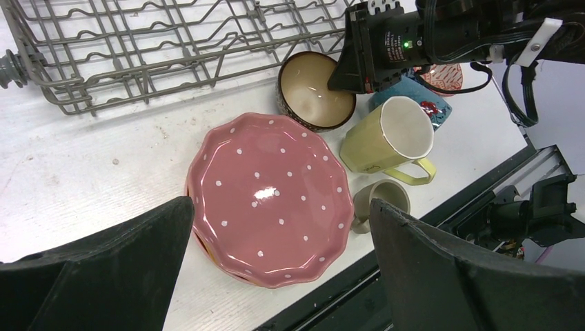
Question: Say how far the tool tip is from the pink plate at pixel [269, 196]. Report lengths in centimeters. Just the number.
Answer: 19.0

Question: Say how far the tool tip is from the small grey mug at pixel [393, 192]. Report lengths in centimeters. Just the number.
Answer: 30.6

